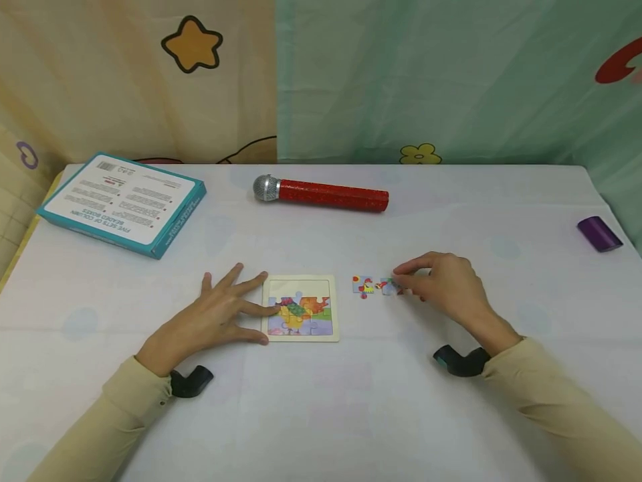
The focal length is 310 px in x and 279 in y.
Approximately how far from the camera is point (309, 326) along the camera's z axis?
44.2 cm

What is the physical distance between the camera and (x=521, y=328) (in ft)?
1.564

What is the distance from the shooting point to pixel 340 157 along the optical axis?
2.204 feet

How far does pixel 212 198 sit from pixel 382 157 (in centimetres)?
37.5

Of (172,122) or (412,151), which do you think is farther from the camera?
(412,151)

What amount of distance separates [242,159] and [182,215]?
0.715 ft

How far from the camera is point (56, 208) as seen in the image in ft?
1.532

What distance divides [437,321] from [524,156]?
46.8cm

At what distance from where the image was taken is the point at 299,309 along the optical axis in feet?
1.486

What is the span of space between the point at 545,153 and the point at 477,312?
52.0cm

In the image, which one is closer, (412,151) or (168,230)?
(168,230)

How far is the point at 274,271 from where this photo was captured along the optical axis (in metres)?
0.483

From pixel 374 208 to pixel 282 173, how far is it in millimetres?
185

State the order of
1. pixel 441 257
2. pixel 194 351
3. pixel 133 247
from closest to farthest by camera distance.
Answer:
pixel 194 351, pixel 441 257, pixel 133 247

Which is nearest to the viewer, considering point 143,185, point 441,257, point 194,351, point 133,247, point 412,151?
point 194,351

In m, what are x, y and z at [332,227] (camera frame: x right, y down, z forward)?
(0.019, -0.025, 0.540)

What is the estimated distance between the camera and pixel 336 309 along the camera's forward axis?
0.460m

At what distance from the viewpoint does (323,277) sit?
0.484m

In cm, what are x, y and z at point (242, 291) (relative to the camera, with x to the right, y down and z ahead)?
(-10.9, 7.8, 42.5)

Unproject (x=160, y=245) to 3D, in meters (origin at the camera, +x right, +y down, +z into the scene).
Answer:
(-0.253, 0.008, 0.466)

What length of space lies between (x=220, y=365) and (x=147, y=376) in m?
0.108

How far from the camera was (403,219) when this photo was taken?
56.8cm

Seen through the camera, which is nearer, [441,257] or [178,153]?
[441,257]
